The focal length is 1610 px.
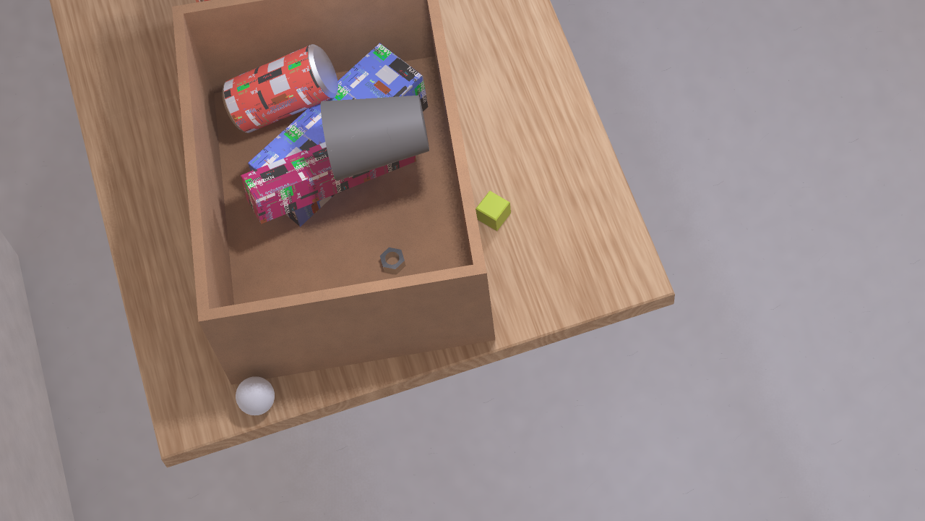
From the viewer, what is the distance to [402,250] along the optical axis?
6.091 feet

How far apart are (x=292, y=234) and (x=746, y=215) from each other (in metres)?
1.24

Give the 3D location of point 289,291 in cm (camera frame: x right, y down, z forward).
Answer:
(-19.9, 3.5, 184.3)

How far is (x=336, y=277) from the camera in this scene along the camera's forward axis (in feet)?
6.06

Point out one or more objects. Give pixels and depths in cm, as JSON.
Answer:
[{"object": "can", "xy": [280, 88], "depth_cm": 183.6}, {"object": "cube", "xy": [493, 210], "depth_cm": 184.2}]

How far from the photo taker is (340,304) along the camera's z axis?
1.66 meters

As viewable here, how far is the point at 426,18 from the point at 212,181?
12.56 inches

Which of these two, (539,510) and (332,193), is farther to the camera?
(539,510)

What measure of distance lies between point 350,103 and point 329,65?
153mm

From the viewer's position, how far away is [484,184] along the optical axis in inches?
74.48

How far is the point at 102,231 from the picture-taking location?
2.97 meters

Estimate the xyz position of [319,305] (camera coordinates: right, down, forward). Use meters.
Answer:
(-0.147, 0.046, 1.656)

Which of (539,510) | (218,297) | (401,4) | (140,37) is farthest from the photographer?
(539,510)

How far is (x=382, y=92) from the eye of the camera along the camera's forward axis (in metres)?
1.87

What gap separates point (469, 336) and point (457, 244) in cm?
12.8

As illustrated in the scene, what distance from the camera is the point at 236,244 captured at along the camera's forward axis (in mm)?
1876

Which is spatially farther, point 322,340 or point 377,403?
point 377,403

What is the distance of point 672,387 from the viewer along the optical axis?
2750 mm
